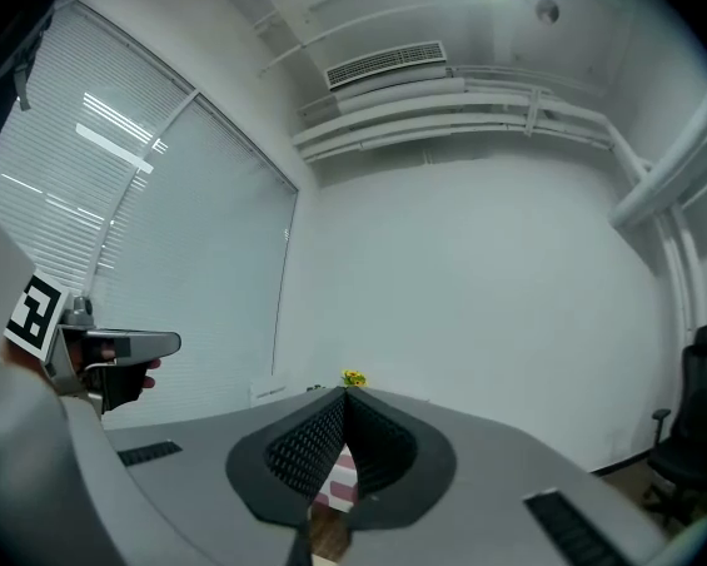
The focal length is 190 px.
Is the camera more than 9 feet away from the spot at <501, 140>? no
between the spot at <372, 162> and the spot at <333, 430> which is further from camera the spot at <372, 162>
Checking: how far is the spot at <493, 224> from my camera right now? 3.7 feet
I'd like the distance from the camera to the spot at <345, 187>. 5.5 feet
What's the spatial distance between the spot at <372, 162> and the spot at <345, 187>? 1.2 feet
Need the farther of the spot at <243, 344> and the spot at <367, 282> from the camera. the spot at <367, 282>
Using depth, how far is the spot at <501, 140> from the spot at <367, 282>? 5.8 feet
